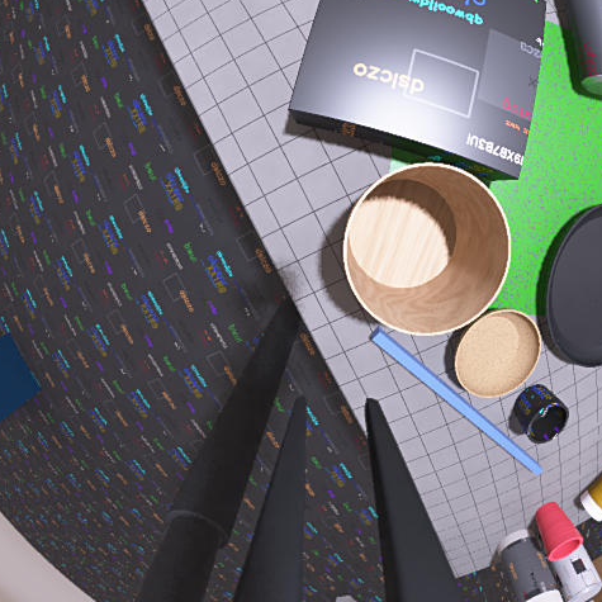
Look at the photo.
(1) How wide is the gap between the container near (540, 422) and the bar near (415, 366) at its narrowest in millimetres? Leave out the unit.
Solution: 20
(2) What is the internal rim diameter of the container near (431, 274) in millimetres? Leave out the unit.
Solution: 91
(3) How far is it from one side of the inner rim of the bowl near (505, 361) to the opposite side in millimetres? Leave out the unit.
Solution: 79
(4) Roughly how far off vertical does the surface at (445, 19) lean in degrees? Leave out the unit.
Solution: 90
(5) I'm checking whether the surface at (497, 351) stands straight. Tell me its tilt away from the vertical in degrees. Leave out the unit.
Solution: 90
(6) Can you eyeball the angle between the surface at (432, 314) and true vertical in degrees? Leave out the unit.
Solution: 1
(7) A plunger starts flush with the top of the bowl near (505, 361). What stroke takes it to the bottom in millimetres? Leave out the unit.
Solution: 20
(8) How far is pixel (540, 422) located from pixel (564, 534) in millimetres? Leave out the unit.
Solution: 175
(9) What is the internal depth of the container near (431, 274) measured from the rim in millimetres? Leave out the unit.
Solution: 88
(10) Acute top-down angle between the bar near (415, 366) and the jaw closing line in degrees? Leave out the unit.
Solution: 37
